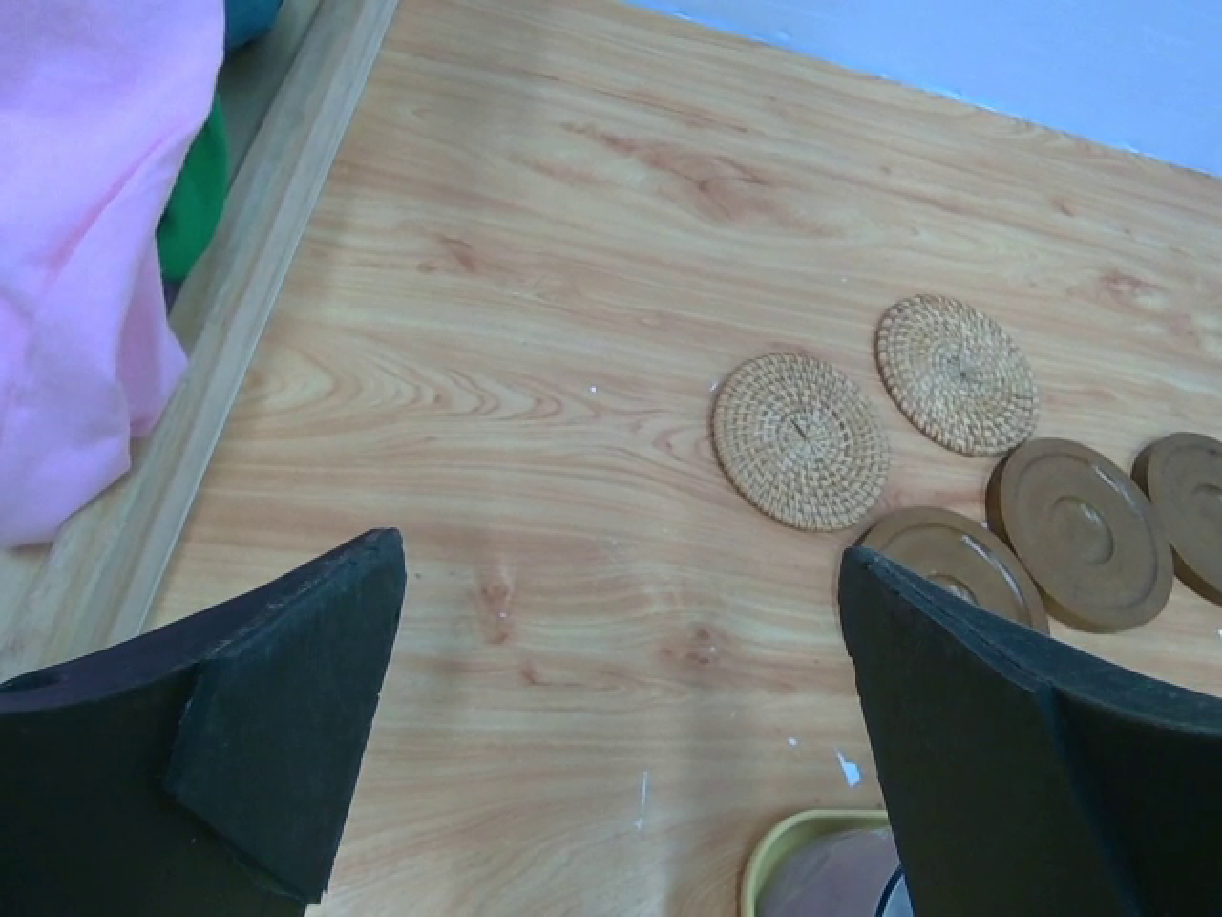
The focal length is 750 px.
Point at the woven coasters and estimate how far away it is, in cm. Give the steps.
Position in the image: (800, 442)
Endpoints: (730, 373), (867, 509)
Apparent span = sqrt((867 - 730)**2 + (509 - 373)**2) = 193 px
Real span ~ 9.7 cm
Depth = focal length * real span / apparent span = 750 * 9.7 / 193 = 37.7 cm
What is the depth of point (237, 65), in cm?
36.6
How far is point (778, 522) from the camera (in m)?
0.362
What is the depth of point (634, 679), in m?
0.311
